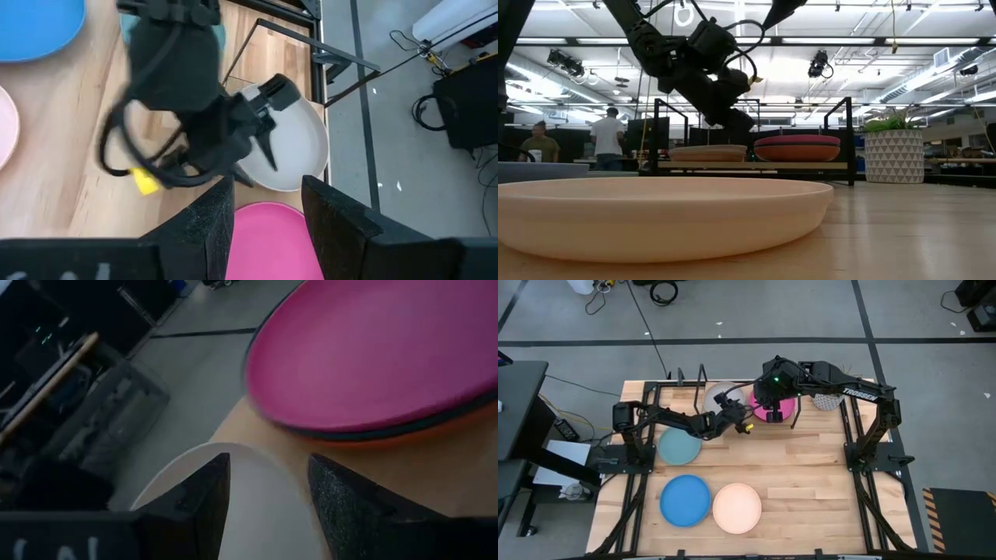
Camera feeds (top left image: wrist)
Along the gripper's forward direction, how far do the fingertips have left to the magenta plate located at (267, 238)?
About 183 mm.
